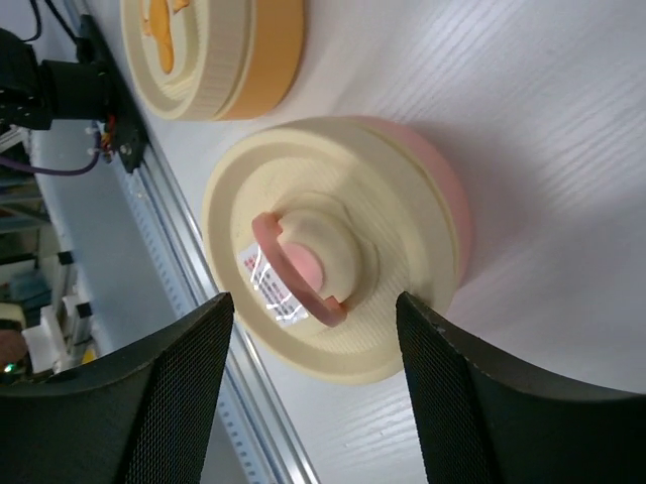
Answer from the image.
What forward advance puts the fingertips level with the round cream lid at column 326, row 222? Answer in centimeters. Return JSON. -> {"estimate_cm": 2.3}
